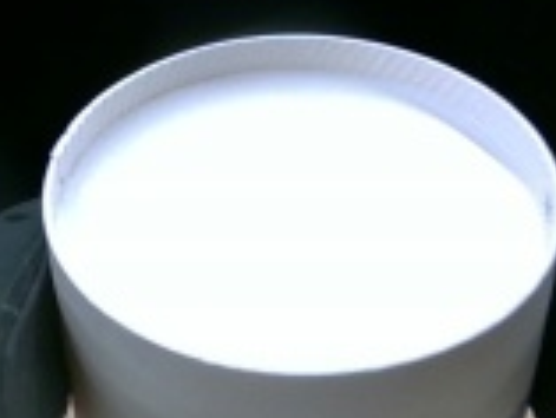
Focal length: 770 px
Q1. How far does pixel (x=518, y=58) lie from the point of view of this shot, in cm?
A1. 128.9 centimetres.

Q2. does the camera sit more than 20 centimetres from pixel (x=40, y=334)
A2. No.

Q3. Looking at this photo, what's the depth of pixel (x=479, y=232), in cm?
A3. 8.3 centimetres.

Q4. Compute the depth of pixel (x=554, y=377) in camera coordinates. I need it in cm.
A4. 9.3 centimetres.

